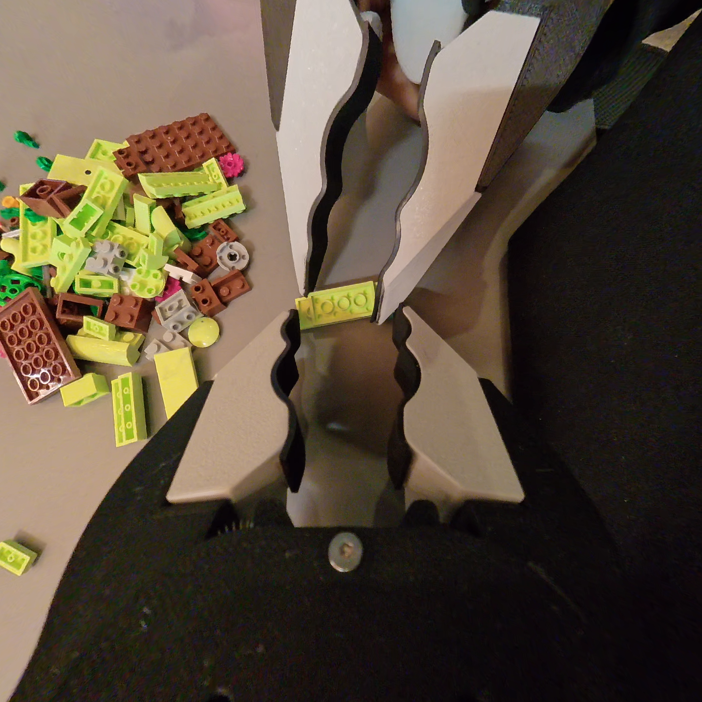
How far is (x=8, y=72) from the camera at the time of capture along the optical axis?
19.0cm

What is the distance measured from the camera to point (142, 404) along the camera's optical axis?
14.0cm

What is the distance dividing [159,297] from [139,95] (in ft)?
0.458

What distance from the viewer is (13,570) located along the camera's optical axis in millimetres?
128

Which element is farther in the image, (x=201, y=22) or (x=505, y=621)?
(x=201, y=22)

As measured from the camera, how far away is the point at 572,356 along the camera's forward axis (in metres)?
0.116

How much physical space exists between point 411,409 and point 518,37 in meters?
0.104

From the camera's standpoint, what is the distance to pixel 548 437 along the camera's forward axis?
11.7 cm

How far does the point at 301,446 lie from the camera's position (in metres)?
0.137

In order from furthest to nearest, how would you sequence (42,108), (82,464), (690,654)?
(42,108)
(82,464)
(690,654)

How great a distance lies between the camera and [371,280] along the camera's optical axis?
14.1cm

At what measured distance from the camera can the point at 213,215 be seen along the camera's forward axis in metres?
0.154

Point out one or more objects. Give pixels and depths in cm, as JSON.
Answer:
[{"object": "table", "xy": [114, 68], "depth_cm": 18.8}]

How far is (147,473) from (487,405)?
88 millimetres

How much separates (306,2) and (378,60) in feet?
0.085

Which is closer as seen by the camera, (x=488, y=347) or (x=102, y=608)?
(x=102, y=608)

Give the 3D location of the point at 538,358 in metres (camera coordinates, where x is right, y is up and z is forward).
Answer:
(0.080, -0.003, 0.125)

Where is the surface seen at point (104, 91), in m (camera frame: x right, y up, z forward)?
(-0.154, 0.163, 0.185)
